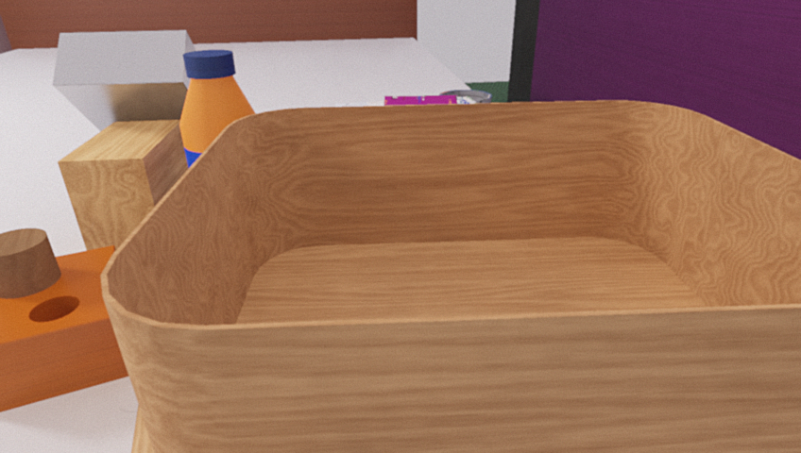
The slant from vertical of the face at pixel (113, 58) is 45 deg.
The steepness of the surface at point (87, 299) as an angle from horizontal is 0 deg.
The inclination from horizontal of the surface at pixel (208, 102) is 67 deg.
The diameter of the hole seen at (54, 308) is 2.2cm.
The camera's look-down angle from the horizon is 27 deg.
